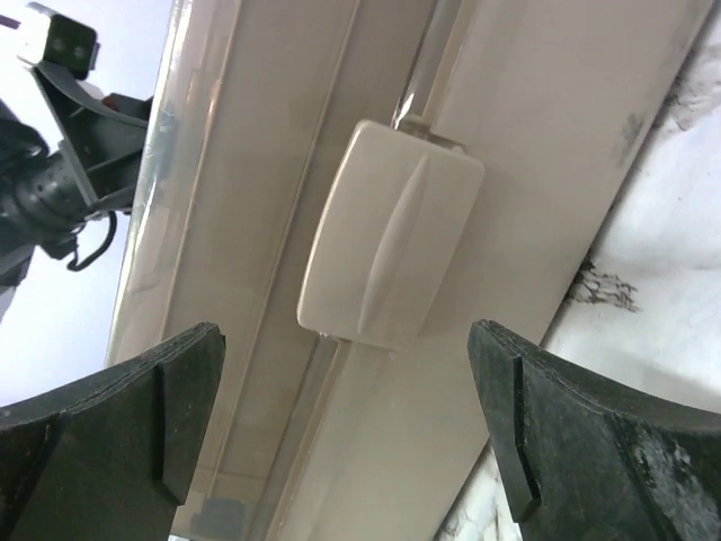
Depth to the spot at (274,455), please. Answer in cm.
23.9 cm
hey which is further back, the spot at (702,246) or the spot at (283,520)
the spot at (283,520)
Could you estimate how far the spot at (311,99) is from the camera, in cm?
18.2 cm
